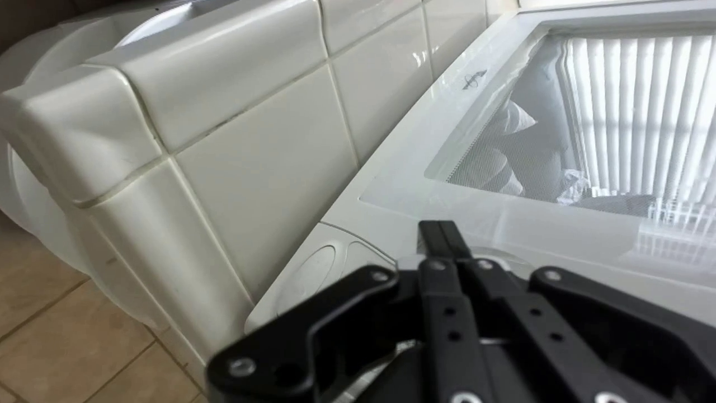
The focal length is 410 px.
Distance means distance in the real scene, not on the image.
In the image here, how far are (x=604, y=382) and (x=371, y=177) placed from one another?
0.929 feet

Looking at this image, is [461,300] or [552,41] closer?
[461,300]

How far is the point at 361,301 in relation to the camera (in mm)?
107

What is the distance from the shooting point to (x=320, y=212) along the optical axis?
0.358m

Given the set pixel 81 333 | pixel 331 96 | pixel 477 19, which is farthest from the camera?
pixel 81 333

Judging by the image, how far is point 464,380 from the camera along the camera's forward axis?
0.073 m

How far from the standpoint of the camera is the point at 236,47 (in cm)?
25.8

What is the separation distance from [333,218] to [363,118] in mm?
104

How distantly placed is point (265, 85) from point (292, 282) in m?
0.141

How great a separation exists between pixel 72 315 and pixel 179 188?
3.443ft

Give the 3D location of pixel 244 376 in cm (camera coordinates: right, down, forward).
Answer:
(-2.3, 3.5, 8.3)

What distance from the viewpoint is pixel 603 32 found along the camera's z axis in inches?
19.66

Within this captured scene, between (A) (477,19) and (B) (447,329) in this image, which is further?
(A) (477,19)

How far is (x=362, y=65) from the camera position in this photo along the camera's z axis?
0.359 m

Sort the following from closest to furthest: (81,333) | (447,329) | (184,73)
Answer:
(447,329)
(184,73)
(81,333)

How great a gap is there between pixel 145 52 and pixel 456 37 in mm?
362

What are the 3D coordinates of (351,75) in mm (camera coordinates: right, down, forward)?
(-7, -108, 349)

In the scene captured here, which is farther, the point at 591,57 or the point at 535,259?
the point at 591,57

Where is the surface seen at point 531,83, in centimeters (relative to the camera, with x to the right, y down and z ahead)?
(18.9, -13.1, 44.9)

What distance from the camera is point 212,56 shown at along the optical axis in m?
0.246

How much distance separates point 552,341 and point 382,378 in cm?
3.7

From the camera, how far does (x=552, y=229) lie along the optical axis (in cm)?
26.5

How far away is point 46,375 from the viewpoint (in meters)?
1.024
